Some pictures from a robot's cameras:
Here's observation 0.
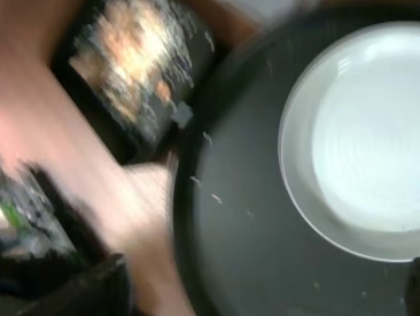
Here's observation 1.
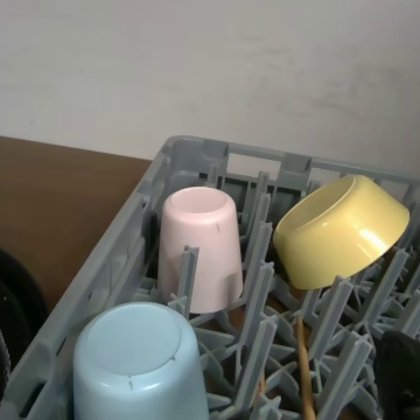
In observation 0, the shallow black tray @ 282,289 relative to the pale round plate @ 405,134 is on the left.
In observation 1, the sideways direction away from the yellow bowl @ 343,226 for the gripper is left.
